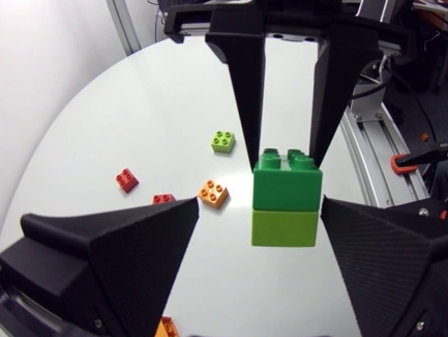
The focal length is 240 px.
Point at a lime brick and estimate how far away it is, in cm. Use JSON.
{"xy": [284, 228], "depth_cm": 10.4}
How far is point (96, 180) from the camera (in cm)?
38.9
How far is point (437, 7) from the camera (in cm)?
100.0
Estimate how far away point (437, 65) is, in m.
1.57
